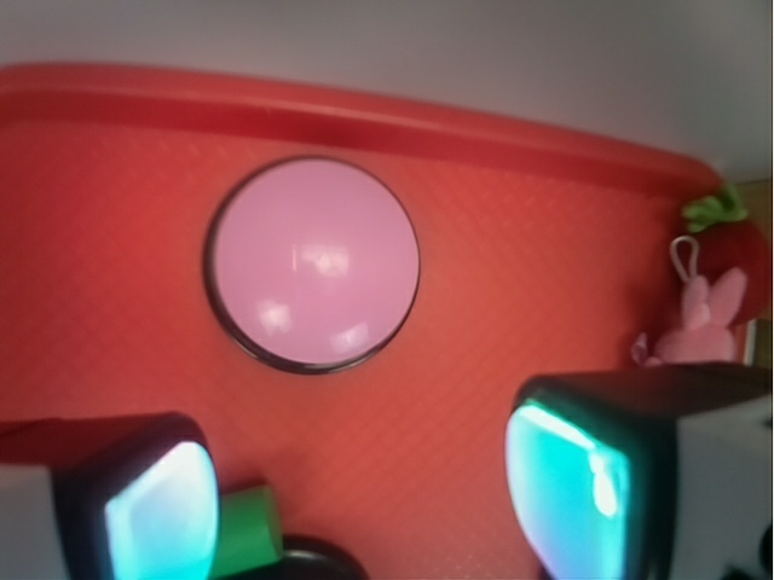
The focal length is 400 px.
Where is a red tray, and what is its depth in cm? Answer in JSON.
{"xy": [547, 224], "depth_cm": 19.0}
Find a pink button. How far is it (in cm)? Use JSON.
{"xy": [312, 253], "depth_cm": 13.5}
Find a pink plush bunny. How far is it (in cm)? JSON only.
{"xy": [703, 338], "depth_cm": 17.2}
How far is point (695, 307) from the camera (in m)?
0.169
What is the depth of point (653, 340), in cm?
20.7
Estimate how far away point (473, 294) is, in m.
0.185
